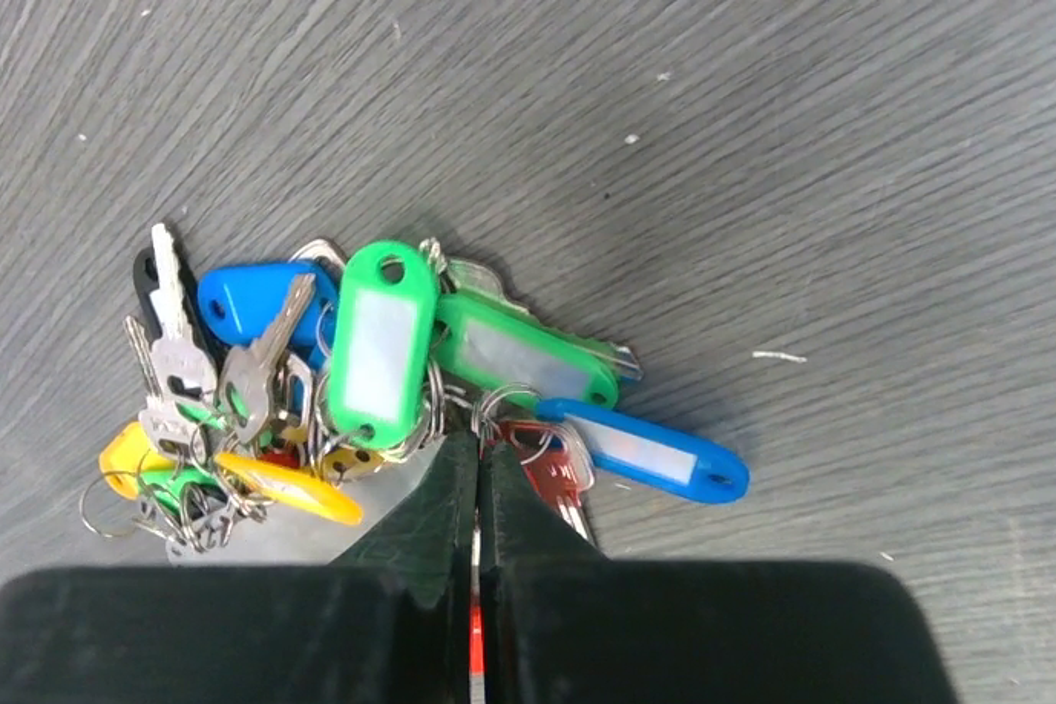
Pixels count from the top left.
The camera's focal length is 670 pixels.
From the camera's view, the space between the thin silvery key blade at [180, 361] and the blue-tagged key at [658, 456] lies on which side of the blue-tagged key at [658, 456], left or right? left
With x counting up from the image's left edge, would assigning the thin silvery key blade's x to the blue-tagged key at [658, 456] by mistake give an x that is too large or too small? too small
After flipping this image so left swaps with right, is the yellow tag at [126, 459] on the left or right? right
